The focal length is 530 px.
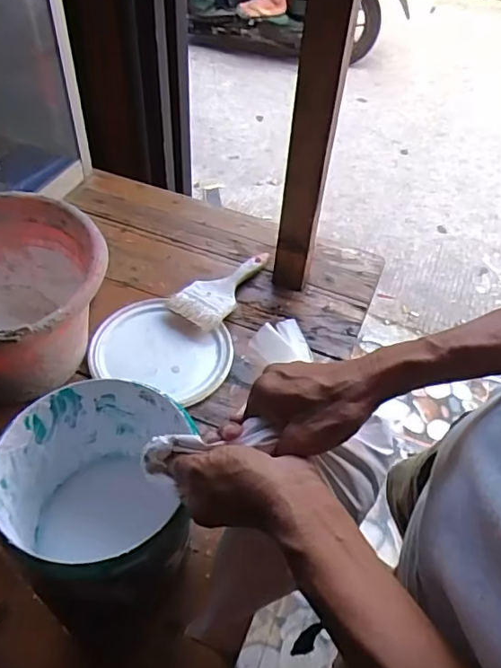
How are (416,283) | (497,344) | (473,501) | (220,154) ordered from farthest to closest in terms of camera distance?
(220,154), (416,283), (497,344), (473,501)

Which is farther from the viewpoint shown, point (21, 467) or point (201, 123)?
point (201, 123)

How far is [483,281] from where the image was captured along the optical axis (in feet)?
6.926

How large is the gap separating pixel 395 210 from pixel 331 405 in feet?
7.224

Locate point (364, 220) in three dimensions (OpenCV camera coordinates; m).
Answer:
(0.498, -0.499, 2.328)

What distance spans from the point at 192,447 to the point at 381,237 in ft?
6.722

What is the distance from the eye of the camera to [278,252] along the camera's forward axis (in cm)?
76.9

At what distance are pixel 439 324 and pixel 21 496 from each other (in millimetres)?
1742

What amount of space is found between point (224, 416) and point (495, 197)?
7.581 feet

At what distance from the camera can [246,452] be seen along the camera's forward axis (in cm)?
34.7

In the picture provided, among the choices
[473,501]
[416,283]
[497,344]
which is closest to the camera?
[473,501]

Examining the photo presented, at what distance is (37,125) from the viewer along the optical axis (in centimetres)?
96.1

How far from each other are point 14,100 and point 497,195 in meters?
2.246

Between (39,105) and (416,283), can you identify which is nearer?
(39,105)

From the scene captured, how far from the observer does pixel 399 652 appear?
0.269m

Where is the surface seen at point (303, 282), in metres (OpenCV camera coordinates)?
(0.080, -0.079, 0.807)

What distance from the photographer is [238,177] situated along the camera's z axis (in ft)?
8.165

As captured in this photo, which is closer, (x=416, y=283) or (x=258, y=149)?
(x=416, y=283)

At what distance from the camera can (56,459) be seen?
1.681 ft

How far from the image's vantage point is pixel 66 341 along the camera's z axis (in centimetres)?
60.2

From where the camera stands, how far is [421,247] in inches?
88.14

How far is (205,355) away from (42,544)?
290 millimetres

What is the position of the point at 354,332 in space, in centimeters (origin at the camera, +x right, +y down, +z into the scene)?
(14.7, -0.2, 75.5)
